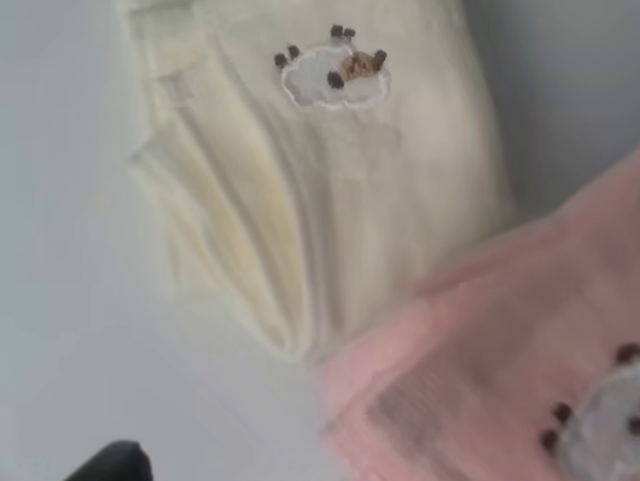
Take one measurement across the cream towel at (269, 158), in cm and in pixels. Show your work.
True size ~ 14.3 cm
Edges: (140, 184), (494, 113)
Size in pixels = sqrt((494 - 140)**2 + (184 - 113)**2) = 361 px
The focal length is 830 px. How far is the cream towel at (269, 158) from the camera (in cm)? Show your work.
Distance from the camera = focal length * true size / size in pixels = 830 * 14.3 / 361 = 32.9 cm
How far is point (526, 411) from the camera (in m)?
0.267
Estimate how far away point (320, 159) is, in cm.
31.8
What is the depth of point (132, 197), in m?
0.336
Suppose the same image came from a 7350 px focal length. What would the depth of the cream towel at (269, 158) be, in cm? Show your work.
Distance from the camera = focal length * true size / size in pixels = 7350 * 14.3 / 361 = 291.1 cm
